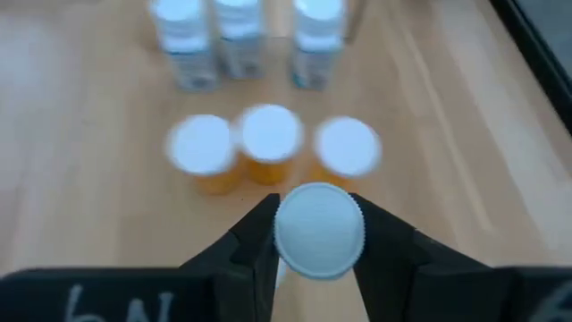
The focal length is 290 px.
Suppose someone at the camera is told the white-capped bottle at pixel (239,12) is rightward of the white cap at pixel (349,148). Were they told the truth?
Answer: No.
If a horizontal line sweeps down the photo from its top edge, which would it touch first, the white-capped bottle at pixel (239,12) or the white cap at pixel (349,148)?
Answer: The white-capped bottle.
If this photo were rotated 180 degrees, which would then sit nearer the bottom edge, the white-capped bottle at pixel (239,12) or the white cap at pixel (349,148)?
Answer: The white-capped bottle.
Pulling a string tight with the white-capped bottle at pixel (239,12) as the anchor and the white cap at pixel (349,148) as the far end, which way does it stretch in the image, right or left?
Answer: Right.
